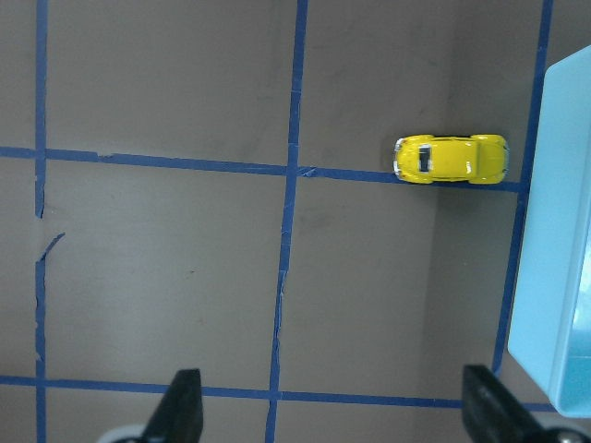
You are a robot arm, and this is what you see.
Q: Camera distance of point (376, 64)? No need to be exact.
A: 41 cm
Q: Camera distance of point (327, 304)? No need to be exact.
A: 45 cm
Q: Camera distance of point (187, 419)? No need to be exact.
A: 13 cm
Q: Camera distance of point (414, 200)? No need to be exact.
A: 44 cm
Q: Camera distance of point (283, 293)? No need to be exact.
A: 45 cm
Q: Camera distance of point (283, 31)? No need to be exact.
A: 41 cm
